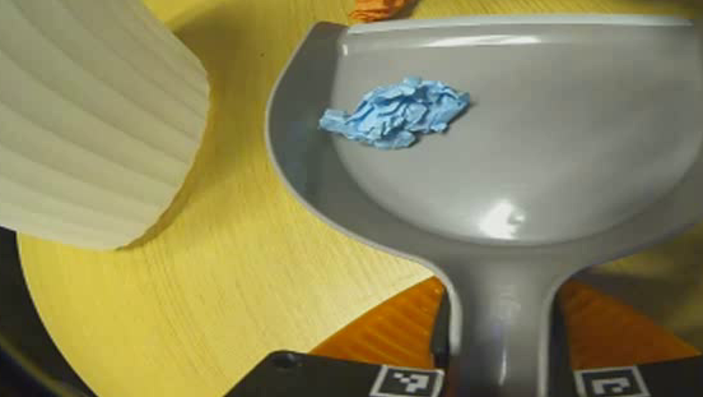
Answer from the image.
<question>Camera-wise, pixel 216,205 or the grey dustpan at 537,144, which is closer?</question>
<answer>The grey dustpan at 537,144 is in front.</answer>
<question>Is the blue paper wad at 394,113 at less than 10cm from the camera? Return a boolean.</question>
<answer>False</answer>
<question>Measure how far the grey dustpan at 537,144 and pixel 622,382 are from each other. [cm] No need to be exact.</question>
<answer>I'd say 13cm.</answer>
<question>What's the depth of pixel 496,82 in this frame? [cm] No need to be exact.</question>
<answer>That's 18cm.</answer>
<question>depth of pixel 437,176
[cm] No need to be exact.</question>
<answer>I'd estimate 18cm.</answer>
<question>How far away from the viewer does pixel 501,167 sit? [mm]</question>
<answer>Its depth is about 166mm.</answer>
